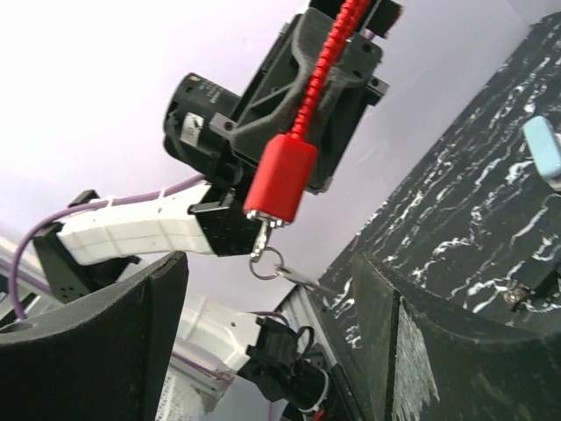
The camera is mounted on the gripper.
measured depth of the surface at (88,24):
68.4 cm
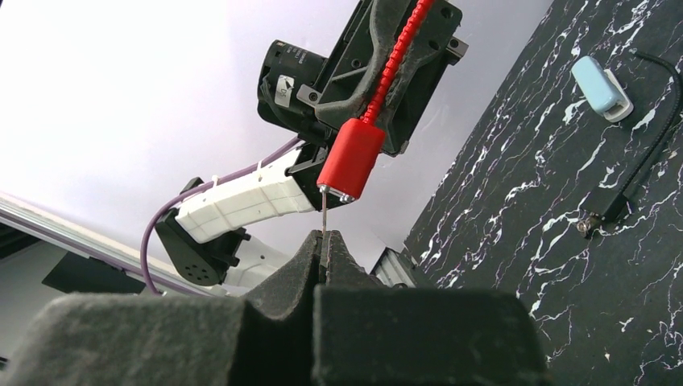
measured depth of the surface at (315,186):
35.3 cm
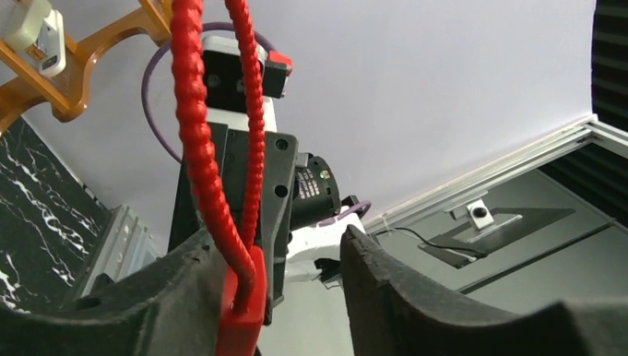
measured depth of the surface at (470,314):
6.5 cm
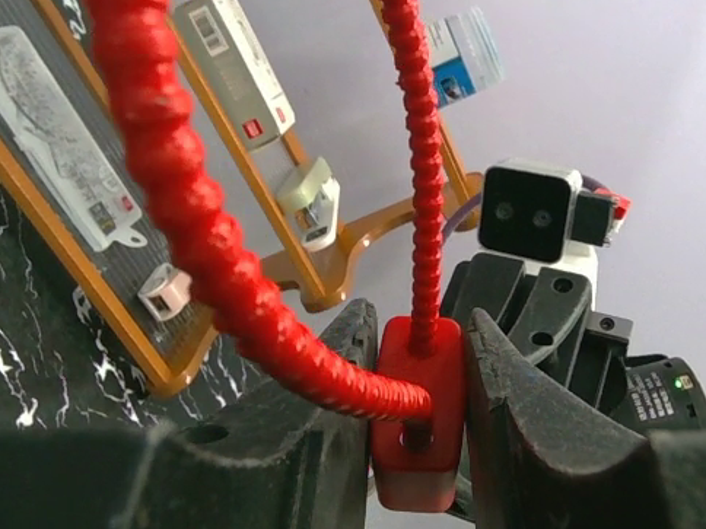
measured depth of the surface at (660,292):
66.2 cm
